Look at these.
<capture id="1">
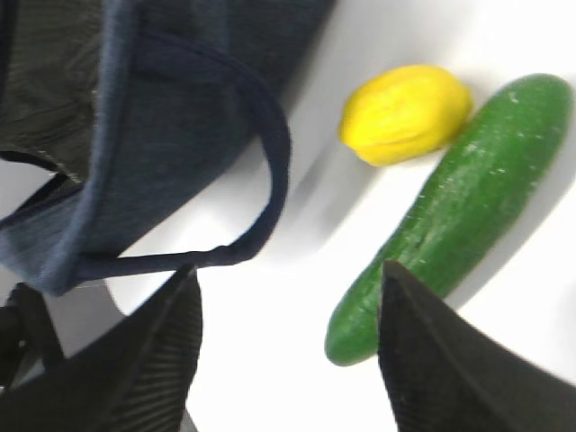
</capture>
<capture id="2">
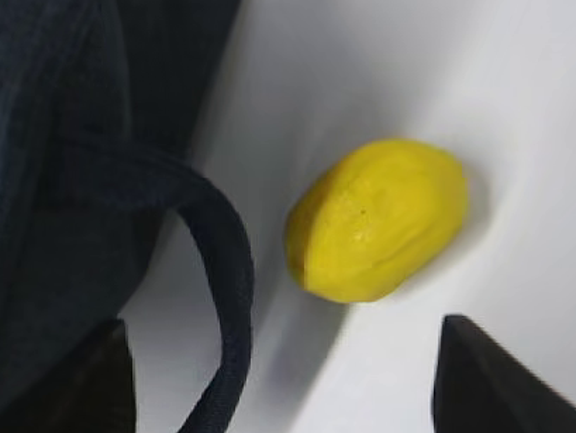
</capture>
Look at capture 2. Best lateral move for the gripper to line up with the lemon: right.
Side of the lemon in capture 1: right.
